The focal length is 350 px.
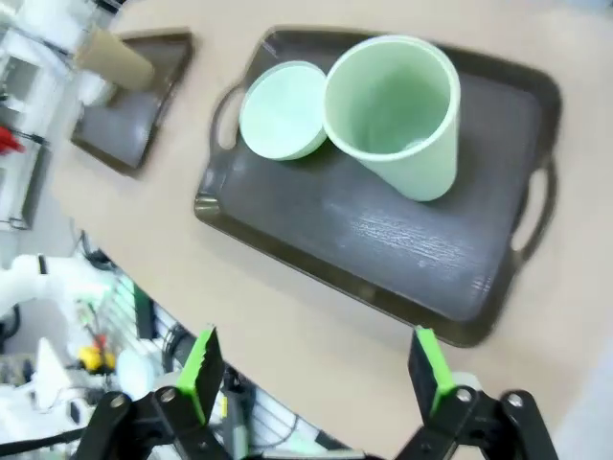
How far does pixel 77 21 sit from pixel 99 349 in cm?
383.3

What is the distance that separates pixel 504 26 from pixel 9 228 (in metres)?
4.571

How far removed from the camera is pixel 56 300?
0.722 metres

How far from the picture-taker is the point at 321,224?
385mm

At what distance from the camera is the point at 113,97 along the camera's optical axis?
644 millimetres

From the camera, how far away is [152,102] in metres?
0.565

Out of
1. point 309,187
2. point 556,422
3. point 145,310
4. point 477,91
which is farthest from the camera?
point 145,310

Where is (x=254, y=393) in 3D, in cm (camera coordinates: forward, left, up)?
(57.7, 10.1, -27.8)

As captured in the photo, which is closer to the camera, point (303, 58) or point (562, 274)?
point (562, 274)

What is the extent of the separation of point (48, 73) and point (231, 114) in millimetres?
4031

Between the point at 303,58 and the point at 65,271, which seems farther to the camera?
the point at 65,271

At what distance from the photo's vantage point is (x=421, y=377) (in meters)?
0.115

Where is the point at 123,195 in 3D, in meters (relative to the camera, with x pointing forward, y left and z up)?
(0.577, 0.347, 0.078)

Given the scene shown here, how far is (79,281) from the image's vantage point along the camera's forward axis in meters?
0.750

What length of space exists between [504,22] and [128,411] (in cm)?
46.9

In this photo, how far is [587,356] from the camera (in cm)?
24.4

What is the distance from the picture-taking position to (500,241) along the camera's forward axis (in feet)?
0.981

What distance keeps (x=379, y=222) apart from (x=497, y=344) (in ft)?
0.565

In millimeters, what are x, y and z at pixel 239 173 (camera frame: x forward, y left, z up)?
(447, 93, 85)

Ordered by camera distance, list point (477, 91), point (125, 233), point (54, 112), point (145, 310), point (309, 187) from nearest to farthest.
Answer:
point (477, 91) < point (309, 187) < point (125, 233) < point (145, 310) < point (54, 112)

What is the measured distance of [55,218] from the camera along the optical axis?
2.543 metres

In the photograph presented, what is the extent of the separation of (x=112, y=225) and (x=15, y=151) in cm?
374.1

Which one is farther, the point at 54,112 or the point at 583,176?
the point at 54,112
